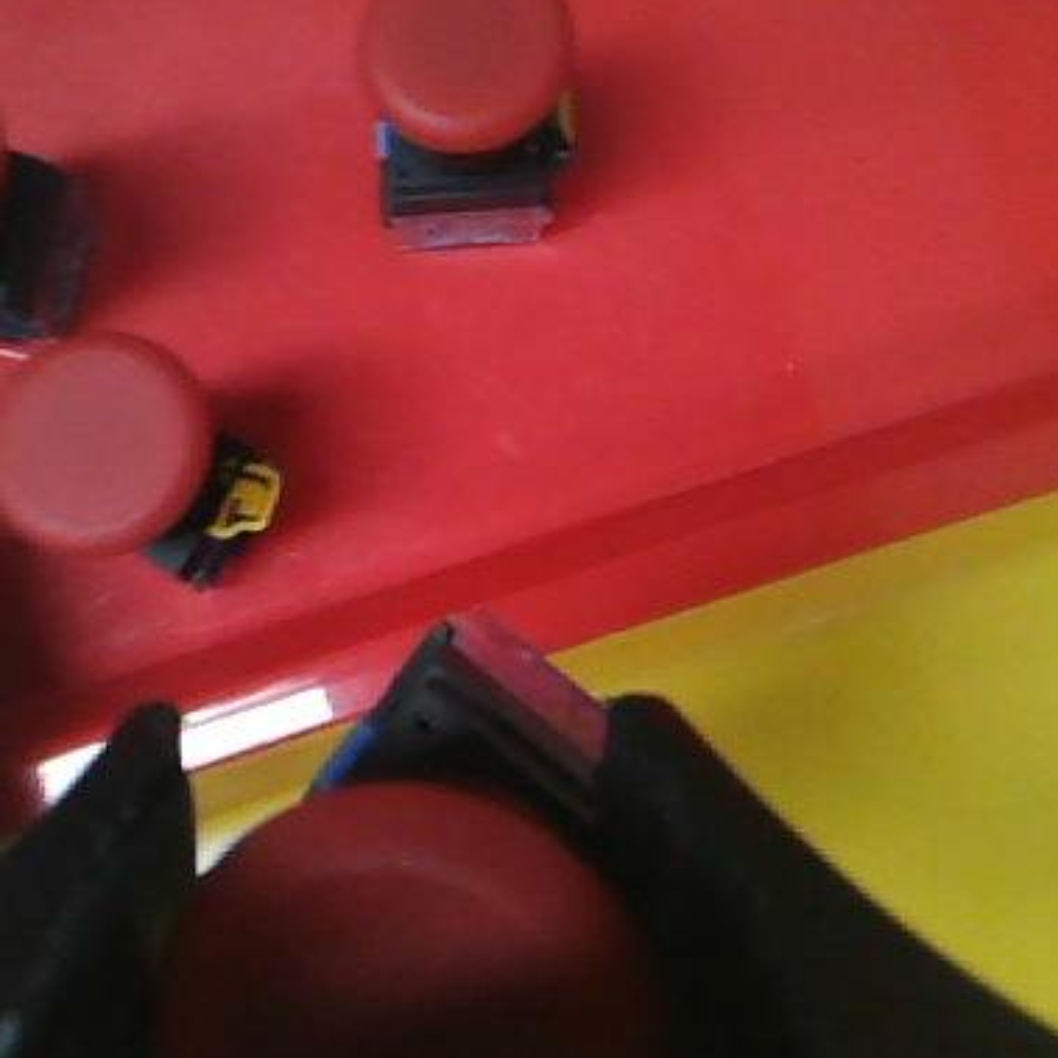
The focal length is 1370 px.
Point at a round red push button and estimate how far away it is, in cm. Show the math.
Location: (101, 436)
Edge pixels: (92, 548), (105, 339)
Size in the image = √((105 − 92)² + (548 − 339)²) = 209 px
Actual size ≈ 3.5 cm
Depth = focal length × actual size / size in the image = 1370 × 3.5 / 209 = 22.9 cm
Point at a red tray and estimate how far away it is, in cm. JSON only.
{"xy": [919, 244], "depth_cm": 30.9}
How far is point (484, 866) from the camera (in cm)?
9.0
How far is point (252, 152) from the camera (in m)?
0.317
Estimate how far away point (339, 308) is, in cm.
30.9
